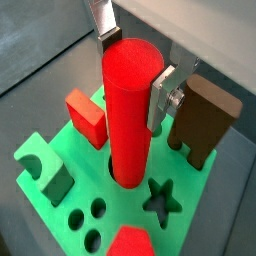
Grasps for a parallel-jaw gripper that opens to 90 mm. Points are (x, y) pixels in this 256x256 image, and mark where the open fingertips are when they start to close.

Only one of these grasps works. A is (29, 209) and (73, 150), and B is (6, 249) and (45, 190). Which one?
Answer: A

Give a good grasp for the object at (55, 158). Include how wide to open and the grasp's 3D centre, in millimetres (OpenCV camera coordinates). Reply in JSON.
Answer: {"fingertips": [[46, 139], [50, 212]], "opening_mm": 86, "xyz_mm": [-109, 47, 219]}

